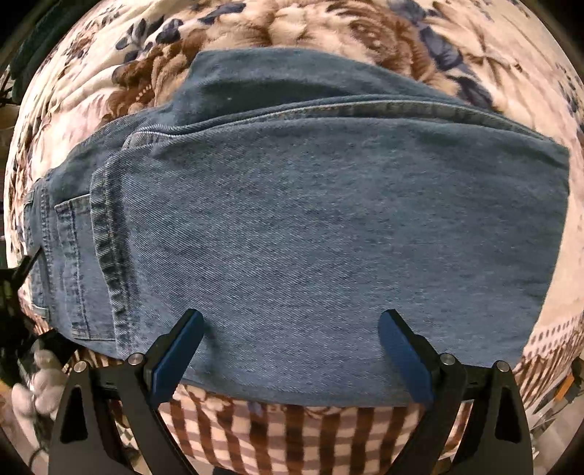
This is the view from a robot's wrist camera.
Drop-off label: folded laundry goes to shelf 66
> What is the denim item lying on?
A patterned brown and cream cloth.
> Point (459,149) closer than 200 mm to the lens? Write 1 for yes and 0 for no.
1
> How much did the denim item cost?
I can't tell its price from the photo.
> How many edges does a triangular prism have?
Nine edges
> What's the distance between the pants located at (329,226) and point (299,290)?
Approximately 37 mm.
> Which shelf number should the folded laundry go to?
Shelf 66
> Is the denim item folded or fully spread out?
It is folded over.
